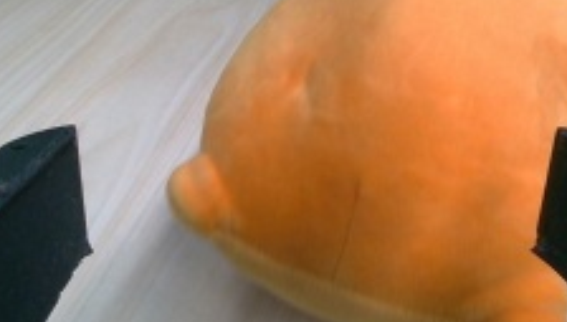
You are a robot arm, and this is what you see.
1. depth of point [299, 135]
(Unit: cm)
14.1
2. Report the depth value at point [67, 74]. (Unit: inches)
10.3
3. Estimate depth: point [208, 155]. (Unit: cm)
15.8
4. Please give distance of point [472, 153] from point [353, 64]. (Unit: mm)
36
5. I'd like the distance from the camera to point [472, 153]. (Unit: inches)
5.1
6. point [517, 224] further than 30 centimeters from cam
Nope
